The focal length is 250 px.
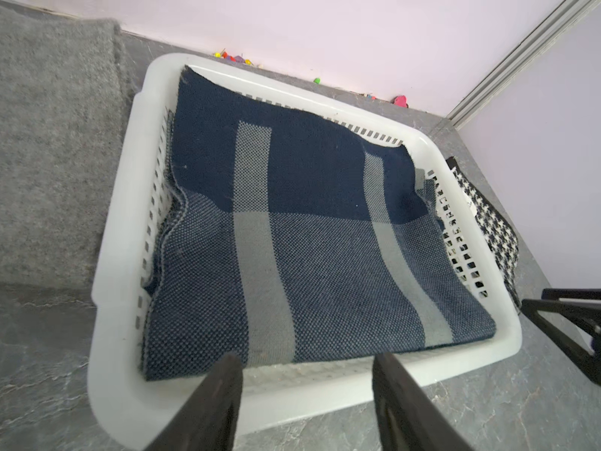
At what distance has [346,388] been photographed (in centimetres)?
15.6

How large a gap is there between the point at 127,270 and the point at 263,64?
0.45 metres

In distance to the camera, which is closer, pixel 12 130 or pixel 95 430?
pixel 95 430

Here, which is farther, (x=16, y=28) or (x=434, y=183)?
(x=434, y=183)

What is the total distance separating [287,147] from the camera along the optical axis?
256 millimetres

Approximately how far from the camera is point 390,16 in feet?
1.49

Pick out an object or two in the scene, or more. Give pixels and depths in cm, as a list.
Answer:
- scarf [291, 234]: 22.8 cm
- grey cloth [17, 155]: 19.5 cm

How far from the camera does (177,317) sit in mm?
150

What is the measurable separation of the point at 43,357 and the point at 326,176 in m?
0.27

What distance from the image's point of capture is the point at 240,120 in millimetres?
238

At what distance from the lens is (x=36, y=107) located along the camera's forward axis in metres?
0.21

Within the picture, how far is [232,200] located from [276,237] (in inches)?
1.90

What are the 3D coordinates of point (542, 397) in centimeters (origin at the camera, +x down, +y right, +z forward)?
(23.9, 35.9, 37.4)

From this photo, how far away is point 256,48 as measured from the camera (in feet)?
1.44

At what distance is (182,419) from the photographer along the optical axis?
65 millimetres

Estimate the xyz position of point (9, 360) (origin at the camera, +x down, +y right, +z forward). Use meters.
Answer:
(0.086, -0.198, 0.174)

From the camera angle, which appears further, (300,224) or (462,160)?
(462,160)

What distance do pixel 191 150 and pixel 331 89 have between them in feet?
1.25
